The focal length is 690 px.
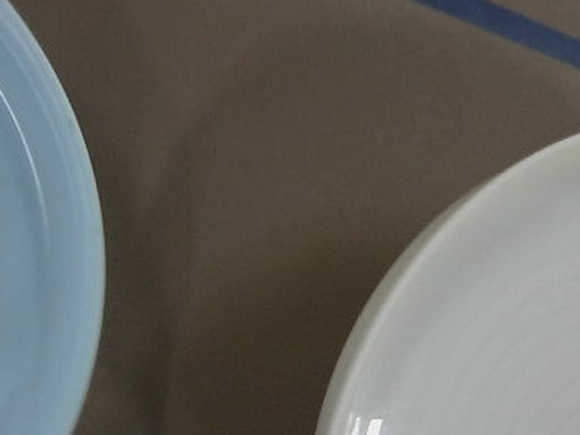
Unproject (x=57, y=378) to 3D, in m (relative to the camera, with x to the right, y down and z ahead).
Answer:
(-0.058, 0.040, 0.172)

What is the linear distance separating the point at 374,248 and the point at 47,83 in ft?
0.367

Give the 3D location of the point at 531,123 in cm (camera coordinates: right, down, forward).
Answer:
(8.4, -3.3, 24.3)

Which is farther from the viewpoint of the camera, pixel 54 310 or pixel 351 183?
pixel 351 183

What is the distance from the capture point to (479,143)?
23.6cm

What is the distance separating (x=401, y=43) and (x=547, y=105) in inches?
2.44

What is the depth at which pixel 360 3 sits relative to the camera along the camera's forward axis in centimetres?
21.7

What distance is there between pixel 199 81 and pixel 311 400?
10.4 cm

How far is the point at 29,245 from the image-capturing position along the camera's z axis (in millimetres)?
174

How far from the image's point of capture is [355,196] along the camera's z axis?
0.718ft

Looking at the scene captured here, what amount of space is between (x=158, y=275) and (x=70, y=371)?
0.123ft

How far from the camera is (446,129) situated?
0.230 metres

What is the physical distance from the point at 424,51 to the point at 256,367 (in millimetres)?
115

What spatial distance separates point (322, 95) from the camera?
213 millimetres

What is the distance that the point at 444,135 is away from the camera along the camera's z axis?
230mm

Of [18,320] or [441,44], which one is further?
[441,44]

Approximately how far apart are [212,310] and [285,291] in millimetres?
23

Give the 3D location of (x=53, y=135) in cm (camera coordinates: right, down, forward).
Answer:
(-5.9, -2.1, 16.8)

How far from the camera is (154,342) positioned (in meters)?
0.197

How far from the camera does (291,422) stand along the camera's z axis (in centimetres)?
21.4

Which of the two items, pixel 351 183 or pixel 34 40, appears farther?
pixel 351 183
